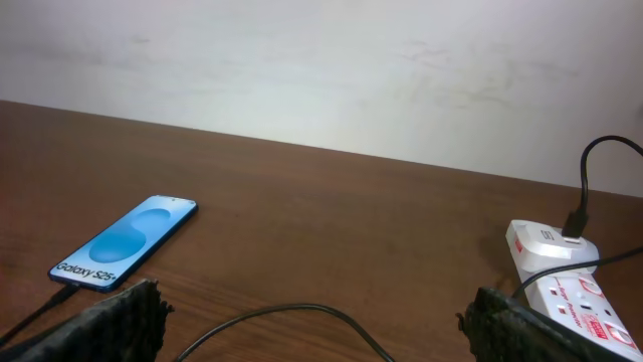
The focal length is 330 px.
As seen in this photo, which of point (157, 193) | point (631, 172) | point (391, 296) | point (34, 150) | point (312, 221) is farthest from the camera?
point (34, 150)

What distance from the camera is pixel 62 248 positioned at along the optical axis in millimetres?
358

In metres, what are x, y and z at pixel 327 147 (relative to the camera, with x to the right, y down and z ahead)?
(0.017, -0.065, 0.650)

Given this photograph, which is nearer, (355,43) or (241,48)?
(355,43)

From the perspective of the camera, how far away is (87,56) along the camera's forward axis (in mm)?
697

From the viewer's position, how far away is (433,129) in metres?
0.58

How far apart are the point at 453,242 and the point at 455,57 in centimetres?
30.1

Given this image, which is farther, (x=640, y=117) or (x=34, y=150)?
(x=34, y=150)

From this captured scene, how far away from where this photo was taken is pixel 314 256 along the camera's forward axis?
0.37 meters

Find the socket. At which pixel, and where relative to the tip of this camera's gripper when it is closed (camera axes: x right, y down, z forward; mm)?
(568, 282), offset (246, 66, 223)

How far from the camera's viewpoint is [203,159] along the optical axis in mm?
578

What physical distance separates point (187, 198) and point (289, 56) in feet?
1.01

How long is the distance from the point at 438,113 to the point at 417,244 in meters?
0.27

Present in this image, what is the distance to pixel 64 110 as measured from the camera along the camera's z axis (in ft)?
2.55

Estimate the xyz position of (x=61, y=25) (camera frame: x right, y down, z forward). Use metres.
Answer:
(-0.540, -0.324, 0.679)

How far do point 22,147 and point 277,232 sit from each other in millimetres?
530

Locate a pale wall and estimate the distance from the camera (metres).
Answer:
(322,70), 0.584 metres

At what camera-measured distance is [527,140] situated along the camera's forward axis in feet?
1.79

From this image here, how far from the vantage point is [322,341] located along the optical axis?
27.7cm
